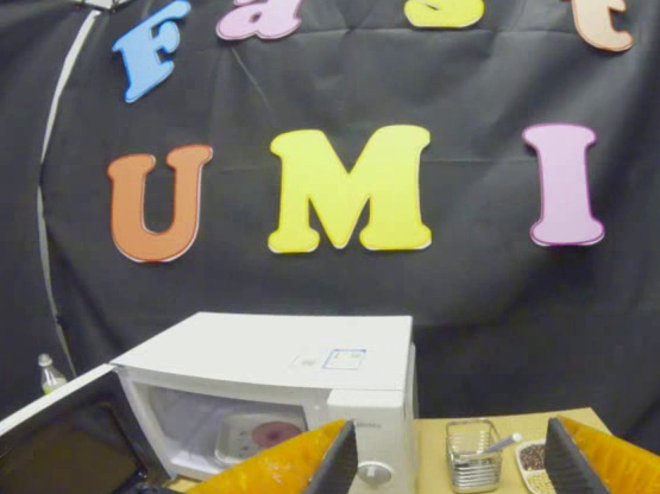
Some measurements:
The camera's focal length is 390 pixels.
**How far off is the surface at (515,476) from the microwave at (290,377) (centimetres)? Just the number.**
39.5

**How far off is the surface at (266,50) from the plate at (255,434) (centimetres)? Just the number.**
94.0

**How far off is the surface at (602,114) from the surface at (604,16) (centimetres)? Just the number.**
36.9

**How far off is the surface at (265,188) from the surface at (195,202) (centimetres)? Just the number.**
19.5

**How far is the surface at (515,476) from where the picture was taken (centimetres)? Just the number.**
43.8

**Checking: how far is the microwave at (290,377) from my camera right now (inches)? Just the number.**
17.4

